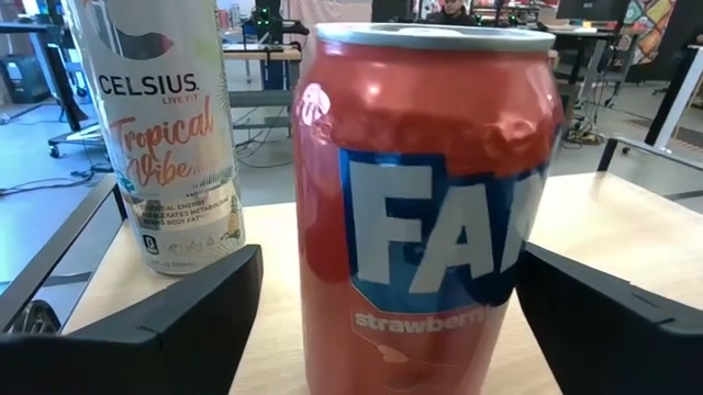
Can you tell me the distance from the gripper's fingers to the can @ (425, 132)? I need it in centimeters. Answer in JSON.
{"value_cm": 5.7}
